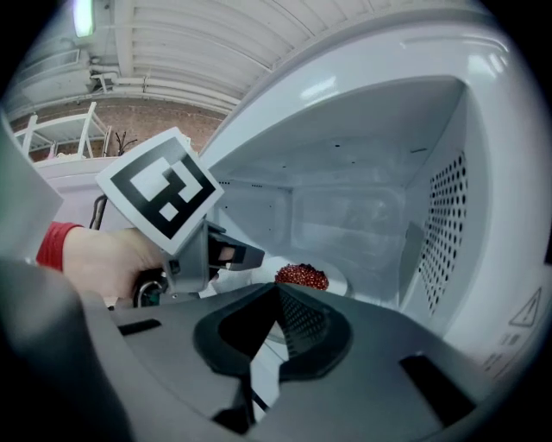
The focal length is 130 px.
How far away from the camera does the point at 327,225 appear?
300 millimetres

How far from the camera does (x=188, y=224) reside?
0.242 ft

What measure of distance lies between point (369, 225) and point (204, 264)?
0.282 metres

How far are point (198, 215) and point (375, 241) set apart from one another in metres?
0.294

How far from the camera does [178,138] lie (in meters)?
0.068

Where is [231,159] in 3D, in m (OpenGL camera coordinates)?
(-0.044, 0.059, -0.119)

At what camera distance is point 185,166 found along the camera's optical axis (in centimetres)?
7.3

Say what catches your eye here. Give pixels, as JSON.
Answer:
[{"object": "perforated wall", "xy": [440, 234]}, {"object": "food", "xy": [301, 275]}]

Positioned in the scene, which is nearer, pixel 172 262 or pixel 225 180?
pixel 172 262

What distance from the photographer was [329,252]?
29.9 centimetres

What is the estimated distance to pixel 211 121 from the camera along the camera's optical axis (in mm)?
1640

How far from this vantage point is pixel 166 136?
61 millimetres

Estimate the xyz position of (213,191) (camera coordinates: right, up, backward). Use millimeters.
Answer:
(-47, 20, -90)

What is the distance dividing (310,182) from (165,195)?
27.0cm

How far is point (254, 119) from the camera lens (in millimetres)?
75

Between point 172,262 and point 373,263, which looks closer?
point 172,262

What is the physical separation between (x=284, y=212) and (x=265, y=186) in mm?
95

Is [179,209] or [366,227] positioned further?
[366,227]
